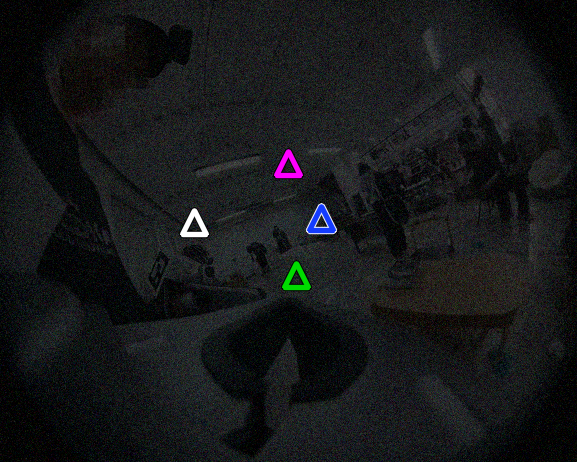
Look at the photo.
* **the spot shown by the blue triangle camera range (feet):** 17.0
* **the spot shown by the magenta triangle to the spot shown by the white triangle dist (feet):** 12.0
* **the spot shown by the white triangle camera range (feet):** 13.4
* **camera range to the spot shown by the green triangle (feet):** 10.5
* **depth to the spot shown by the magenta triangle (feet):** 12.5
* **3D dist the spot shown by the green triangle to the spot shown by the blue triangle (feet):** 9.0
